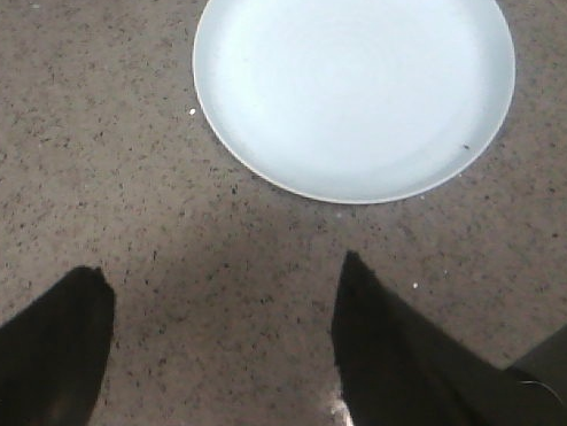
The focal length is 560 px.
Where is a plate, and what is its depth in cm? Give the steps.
Location: (354, 64)
Edges: (193, 66), (514, 66)
Apparent span = 514 - 193 = 321 px
Actual span: about 18.2 cm
Distance = focal length * actual span / apparent span = 560 * 18.2 / 321 = 31.8 cm
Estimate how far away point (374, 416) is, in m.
0.10
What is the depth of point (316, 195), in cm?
30.0
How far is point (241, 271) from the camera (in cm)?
30.8
